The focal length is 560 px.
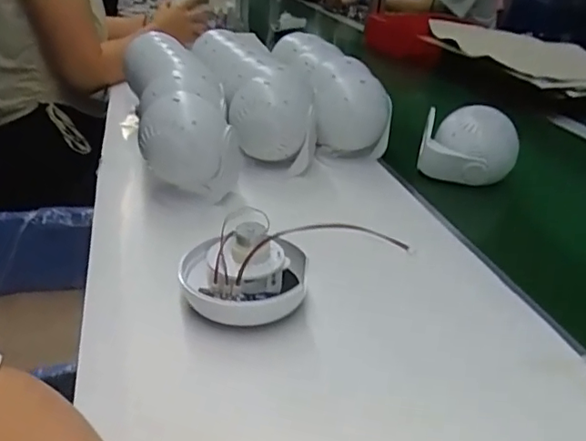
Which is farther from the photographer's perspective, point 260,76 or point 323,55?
point 323,55

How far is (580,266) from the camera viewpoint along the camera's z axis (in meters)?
0.72

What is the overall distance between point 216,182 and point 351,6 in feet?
6.69

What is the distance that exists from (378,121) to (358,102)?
3.8 cm

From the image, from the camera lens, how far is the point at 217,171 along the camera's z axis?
0.65 meters

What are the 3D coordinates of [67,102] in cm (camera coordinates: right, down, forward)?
(-45.7, -23.9, 113.9)

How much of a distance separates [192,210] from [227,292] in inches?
9.28

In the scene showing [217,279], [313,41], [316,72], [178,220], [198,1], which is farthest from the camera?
[198,1]

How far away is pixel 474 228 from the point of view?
0.77 metres

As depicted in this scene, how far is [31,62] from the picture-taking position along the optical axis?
108.8 centimetres

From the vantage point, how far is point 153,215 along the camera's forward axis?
65.7cm

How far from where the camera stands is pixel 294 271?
49.3 cm

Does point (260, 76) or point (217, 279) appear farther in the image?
point (260, 76)

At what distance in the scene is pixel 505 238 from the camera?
74.8 cm

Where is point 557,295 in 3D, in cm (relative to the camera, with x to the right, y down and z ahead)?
(34.4, 9.8, 73.0)

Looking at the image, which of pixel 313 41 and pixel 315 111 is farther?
pixel 313 41

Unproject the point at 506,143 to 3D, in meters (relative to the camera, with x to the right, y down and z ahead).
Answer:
(0.267, -0.096, 0.701)

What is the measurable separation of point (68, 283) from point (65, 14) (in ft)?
1.62

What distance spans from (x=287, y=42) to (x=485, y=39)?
574mm

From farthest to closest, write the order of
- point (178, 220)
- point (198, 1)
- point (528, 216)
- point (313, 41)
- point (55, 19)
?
point (198, 1)
point (55, 19)
point (313, 41)
point (528, 216)
point (178, 220)

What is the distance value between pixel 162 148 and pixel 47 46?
63.3cm

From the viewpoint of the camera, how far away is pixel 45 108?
1140 millimetres

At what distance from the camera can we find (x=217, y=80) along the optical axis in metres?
0.79
